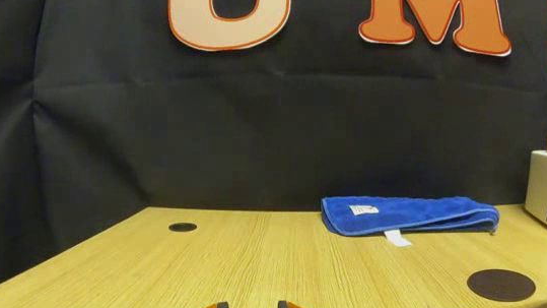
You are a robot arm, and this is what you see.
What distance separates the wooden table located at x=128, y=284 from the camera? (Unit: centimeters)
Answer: 33.4
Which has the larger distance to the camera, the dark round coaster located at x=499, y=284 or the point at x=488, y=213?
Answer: point at x=488, y=213
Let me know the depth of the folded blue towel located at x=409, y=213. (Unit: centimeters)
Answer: 59.0
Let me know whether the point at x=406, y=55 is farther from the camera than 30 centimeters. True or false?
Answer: true
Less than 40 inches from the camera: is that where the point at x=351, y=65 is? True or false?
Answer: true
